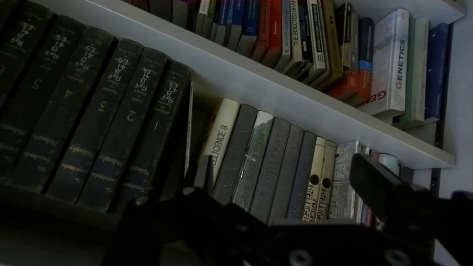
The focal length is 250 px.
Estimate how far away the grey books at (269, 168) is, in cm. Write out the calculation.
Physical span ~ 4.1 cm
Endpoints: (261, 167), (279, 171)
Span in pixels = sqrt((279 - 261)**2 + (171 - 167)**2) = 18 px
Depth = focal length * physical span / span in pixels = 250 * 4.1 / 18 = 56.9 cm
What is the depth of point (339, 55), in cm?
71.6
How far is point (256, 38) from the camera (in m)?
0.66
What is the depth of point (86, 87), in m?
0.42
